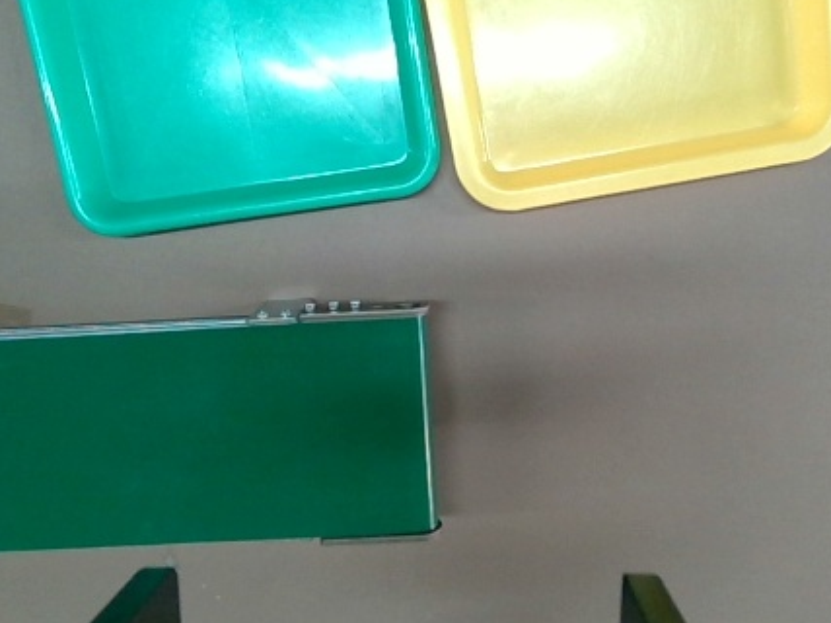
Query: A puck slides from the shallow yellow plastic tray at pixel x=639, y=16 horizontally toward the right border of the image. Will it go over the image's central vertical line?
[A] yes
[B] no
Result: B
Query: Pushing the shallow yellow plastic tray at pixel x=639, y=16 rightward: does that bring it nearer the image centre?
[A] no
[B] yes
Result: A
